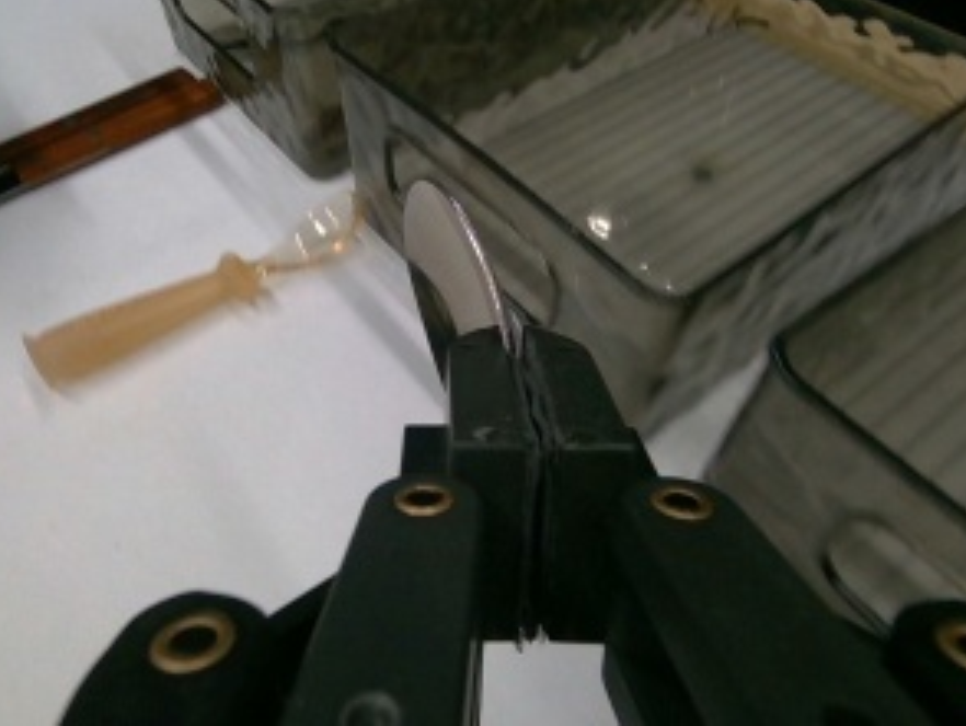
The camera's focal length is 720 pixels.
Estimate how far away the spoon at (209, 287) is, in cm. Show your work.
True span ~ 12.9 cm
Opposite edges: (34, 366), (358, 221)
Span in pixels = sqrt((358 - 34)**2 + (366 - 221)**2) = 355 px
Distance from the camera = focal length * true span / span in pixels = 720 * 12.9 / 355 = 26.2 cm
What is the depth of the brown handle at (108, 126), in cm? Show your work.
True span ~ 9.7 cm
Opposite edges: (13, 167), (212, 82)
Span in pixels = sqrt((212 - 13)**2 + (167 - 82)**2) = 216 px
Distance from the camera = focal length * true span / span in pixels = 720 * 9.7 / 216 = 32.3 cm
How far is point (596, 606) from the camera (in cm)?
7.6
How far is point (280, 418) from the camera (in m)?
0.236
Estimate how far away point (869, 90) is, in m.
0.338
